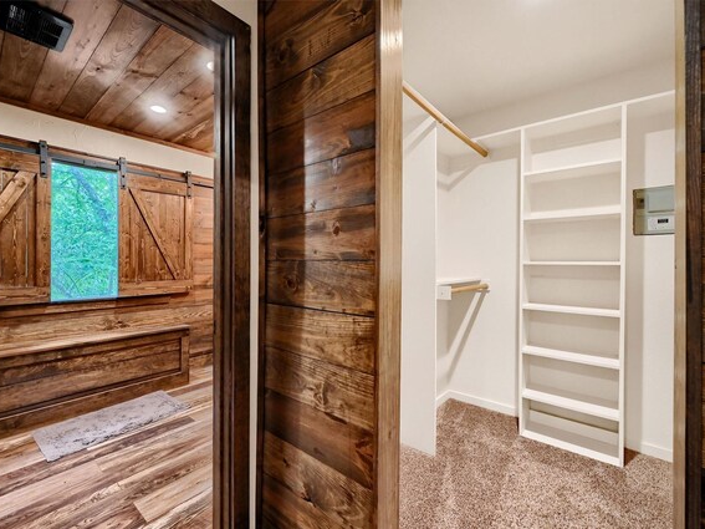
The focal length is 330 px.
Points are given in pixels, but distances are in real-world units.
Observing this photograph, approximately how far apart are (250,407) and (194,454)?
1329mm

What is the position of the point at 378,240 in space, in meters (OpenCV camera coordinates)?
(0.08, -0.07, 0.99)

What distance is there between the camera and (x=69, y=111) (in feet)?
9.24

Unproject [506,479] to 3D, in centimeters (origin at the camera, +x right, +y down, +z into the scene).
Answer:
(89, 124, 195)

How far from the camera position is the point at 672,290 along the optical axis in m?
2.17

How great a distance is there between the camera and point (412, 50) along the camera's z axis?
209 cm

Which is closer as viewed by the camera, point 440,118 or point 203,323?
point 440,118

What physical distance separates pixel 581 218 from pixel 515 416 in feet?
5.32

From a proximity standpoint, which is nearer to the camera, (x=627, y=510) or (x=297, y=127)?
(x=297, y=127)

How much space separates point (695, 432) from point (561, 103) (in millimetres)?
2605

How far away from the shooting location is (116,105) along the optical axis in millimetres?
2732

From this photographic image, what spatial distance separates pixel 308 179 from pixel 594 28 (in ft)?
6.49

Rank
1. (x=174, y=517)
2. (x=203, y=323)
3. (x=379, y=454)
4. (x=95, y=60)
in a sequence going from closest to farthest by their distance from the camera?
(x=379, y=454) < (x=174, y=517) < (x=95, y=60) < (x=203, y=323)

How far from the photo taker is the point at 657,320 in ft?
7.26

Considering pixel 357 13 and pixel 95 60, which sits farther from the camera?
pixel 95 60

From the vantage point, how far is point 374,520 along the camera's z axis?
3.20 ft

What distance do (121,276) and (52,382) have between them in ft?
3.43

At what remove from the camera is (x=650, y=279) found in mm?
2250

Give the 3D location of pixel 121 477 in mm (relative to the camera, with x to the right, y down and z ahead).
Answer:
(-1394, 1278, 1943)

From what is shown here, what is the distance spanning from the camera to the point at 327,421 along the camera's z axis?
3.67 feet

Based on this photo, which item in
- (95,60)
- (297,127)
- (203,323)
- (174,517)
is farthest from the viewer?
(203,323)

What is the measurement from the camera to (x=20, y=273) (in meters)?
2.63

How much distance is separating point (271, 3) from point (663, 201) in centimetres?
258
